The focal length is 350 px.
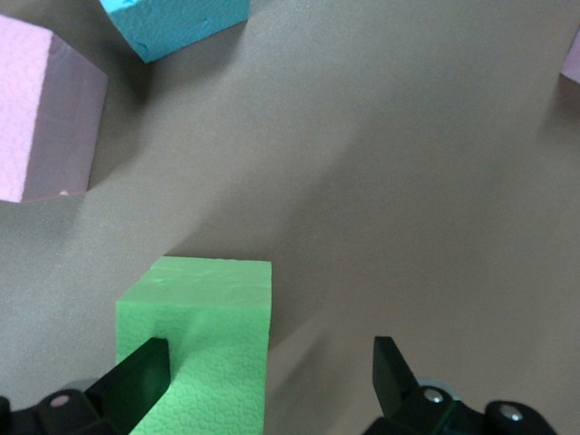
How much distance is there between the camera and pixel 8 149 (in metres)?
0.118

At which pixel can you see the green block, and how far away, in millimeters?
(204, 349), 136 millimeters

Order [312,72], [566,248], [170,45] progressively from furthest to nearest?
[566,248] → [312,72] → [170,45]

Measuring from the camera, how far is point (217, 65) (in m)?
0.184

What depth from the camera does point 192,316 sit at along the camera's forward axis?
13.4 cm

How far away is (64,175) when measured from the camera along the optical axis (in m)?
0.150

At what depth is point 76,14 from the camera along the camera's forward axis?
169 millimetres

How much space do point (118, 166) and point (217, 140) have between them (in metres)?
0.053

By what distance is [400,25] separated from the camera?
7.80 inches

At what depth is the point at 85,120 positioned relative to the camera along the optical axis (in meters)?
0.158

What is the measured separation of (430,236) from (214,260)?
13.2 cm

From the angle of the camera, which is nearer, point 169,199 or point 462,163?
point 169,199

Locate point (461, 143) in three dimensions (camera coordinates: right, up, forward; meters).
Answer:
(0.104, 0.048, 0.215)

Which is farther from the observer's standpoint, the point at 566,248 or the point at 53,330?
the point at 566,248

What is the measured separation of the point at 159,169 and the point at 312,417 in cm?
17.6

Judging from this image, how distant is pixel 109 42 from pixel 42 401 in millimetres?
160

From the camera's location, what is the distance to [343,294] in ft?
0.700

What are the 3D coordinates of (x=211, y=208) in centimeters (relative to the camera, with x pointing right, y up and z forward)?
(-4.5, 0.7, 19.3)
